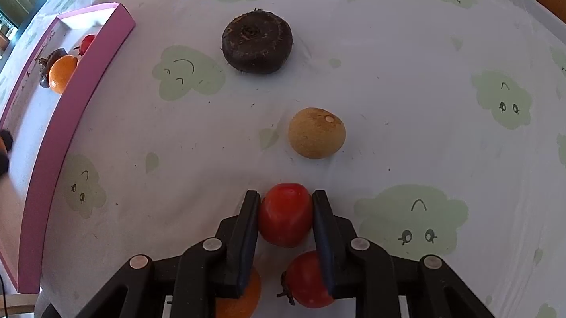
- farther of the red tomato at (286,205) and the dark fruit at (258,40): the dark fruit
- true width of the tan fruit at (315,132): 1.1 inches
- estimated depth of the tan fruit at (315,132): 4.5 inches
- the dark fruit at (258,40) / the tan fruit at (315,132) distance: 2.6 inches
